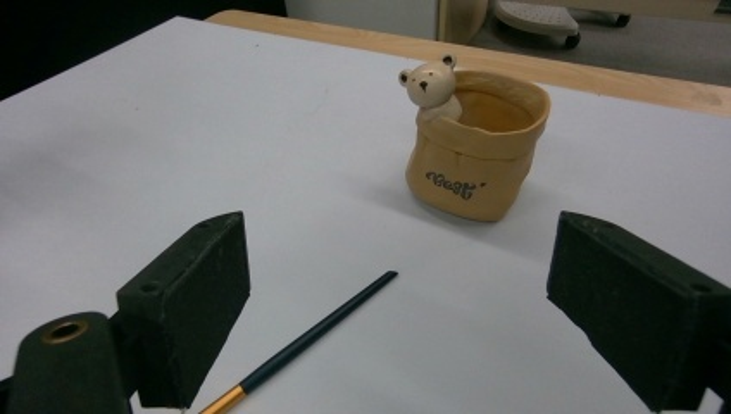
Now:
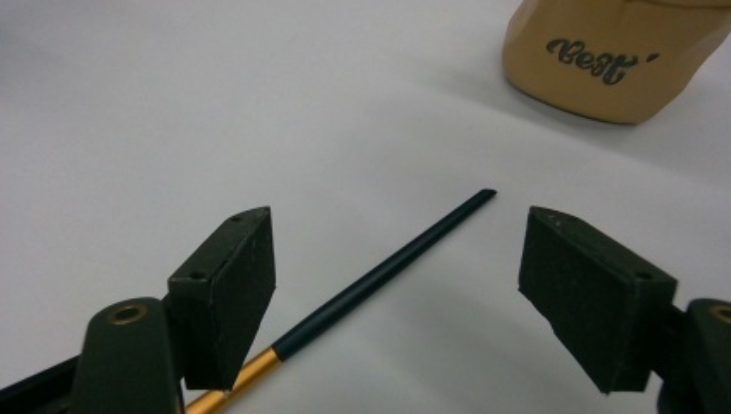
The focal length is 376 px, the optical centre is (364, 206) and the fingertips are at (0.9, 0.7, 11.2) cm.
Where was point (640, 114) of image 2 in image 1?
[493, 216]
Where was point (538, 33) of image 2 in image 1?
[419, 167]
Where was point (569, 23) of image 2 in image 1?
[433, 163]
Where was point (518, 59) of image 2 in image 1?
[413, 181]
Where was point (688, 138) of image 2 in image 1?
[528, 231]
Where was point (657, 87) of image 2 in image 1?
[495, 200]
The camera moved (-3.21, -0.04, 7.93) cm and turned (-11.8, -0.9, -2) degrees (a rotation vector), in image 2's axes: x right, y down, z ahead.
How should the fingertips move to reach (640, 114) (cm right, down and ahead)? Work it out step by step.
In image 1: (493, 216)
Lens distortion: small
With the camera's turn undone = (493, 216) rotated by (11.8, 0.9, 2) degrees = (503, 142)
Disparity in x = 503 - 640 = -137 px
Pixels from centre = 503 - 364 = 139 px
Depth = (focal length * move right - pixels from centre * move ahead) / disparity = (376 * (-3.21) - 139 * 7.93) / (-137) = (-1206.96 - 1102.27) / (-137) = -2309.23 / (-137) = 16.9 cm
Right of the camera = (x - centre x) * depth / focal length = (640 - 364) * 16.9 / 376 = 12.4 cm
Down from the camera = (y - centre y) * depth / focal length = (114 - 206) * 16.9 / 376 = -4.1 cm
From the fingertips = (right, down, depth) - fingertips = (12.4, -4.1, 16.9) - (0.9, 0.7, 11.2) = (11.5, -4.8, 5.7) cm
Between the fingers? no
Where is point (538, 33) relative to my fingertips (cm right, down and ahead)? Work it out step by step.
In image 1: (419, 167)
Lens distortion: small
With the camera's turn undone = (419, 167) rotated by (11.8, 0.9, 2) degrees = (430, 88)
Disparity in x = 430 - 538 = -108 px
Pixels from centre = 430 - 364 = 66 px
Depth = (focal length * move right - pixels from centre * move ahead) / disparity = (376 * (-3.21) - 66 * 7.93) / (-108) = (-1206.96 - 523.38) / (-108) = -1730.34 / (-108) = 16.0 cm
Right of the camera = (x - centre x) * depth / focal length = (538 - 364) * 16.0 / 376 = 7.4 cm
Down from the camera = (y - centre y) * depth / focal length = (33 - 206) * 16.0 / 376 = -7.4 cm
From the fingertips = (right, down, depth) - fingertips = (7.4, -7.4, 16.0) - (0.9, 0.7, 11.2) = (6.5, -8.1, 4.8) cm
Between the fingers? no
